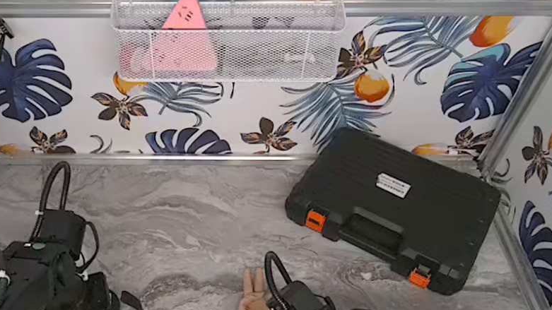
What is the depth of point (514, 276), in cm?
106.9
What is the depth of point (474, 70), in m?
1.09
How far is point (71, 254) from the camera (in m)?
0.75
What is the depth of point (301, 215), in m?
1.08
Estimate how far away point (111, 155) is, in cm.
128.2
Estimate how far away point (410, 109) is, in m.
1.18
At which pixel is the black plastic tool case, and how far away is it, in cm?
(420, 212), 108.8 cm
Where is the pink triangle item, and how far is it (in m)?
(185, 37), 0.938 m
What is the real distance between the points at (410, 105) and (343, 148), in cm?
17.1
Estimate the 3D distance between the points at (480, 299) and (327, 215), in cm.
32.7
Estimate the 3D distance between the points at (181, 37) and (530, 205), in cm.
80.9
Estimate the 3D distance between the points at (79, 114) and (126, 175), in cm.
17.1
